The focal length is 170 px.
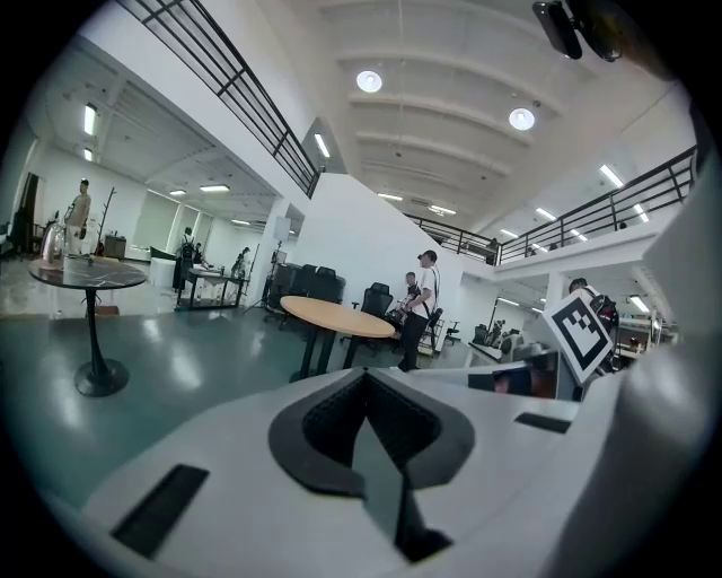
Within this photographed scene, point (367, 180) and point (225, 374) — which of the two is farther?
point (367, 180)

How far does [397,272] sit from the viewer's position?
11.645 feet

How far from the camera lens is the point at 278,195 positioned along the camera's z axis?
3.09m

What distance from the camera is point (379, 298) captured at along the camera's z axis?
2975 mm

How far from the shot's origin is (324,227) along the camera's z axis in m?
3.84

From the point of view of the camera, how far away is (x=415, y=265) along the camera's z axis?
11.565 feet

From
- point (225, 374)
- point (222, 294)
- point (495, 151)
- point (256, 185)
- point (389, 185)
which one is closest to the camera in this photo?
point (225, 374)

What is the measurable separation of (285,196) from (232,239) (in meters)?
4.66

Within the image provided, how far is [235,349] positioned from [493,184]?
8396mm

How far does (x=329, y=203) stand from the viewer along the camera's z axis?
386.3cm

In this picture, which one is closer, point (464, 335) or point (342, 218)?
point (342, 218)

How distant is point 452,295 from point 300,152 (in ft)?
15.66

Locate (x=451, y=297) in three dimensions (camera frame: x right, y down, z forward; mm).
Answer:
(1929, 218, 3418)

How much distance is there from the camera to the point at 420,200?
7.27m

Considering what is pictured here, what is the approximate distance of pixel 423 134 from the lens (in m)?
4.14

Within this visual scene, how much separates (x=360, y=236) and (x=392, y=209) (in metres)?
0.96

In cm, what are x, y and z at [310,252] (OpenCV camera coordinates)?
(-119.9, -82.1, 385.0)

